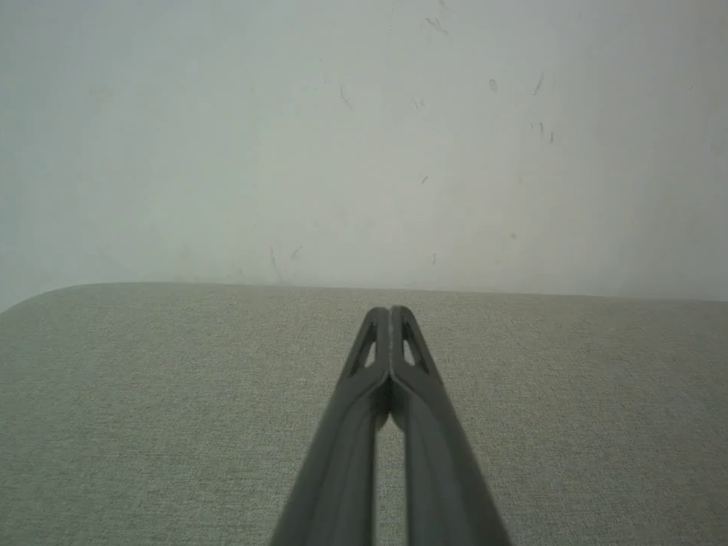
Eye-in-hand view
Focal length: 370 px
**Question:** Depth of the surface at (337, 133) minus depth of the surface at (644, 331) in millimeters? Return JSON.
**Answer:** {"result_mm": 151}

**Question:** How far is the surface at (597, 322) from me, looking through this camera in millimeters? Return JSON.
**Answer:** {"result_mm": 405}

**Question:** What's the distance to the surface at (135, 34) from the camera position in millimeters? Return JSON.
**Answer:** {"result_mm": 499}

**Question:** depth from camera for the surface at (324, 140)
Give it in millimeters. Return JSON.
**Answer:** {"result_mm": 545}

